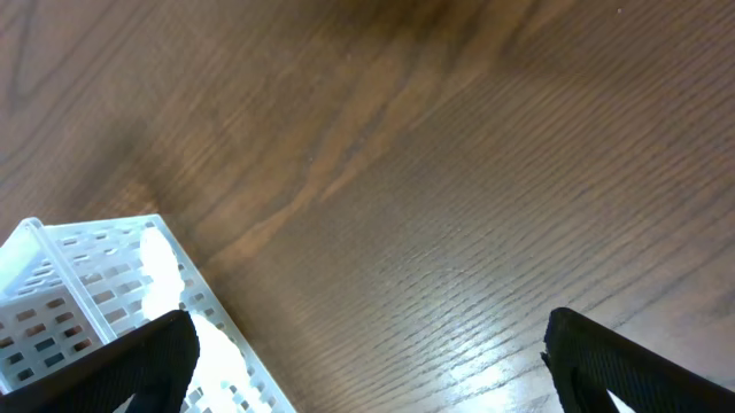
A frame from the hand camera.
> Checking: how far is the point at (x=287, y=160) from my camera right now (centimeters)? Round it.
26 cm
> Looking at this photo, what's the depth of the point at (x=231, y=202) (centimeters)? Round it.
27 cm
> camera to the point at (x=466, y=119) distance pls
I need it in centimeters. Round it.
22 cm
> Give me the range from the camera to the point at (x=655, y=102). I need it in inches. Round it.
7 in
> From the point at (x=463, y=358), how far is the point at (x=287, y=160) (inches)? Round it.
7 in
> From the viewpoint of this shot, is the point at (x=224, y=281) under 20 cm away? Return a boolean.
False
